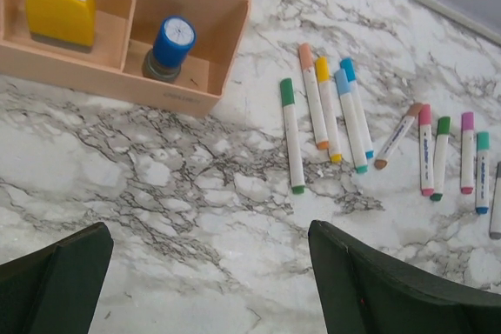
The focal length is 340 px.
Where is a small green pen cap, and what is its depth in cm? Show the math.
Pixel: (287, 90)
Edges: (285, 78), (288, 104)
Size in the image = sqrt((288 - 285)^2 + (104 - 78)^2) = 26 px
True size ≈ 2.8 cm
Distance from the camera = focal length * true size / size in the image = 340 * 2.8 / 26 = 36.6 cm
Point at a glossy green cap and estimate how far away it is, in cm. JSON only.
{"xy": [444, 125], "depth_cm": 44.5}
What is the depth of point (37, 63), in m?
0.246
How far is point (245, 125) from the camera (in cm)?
33.6
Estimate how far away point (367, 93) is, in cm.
41.4
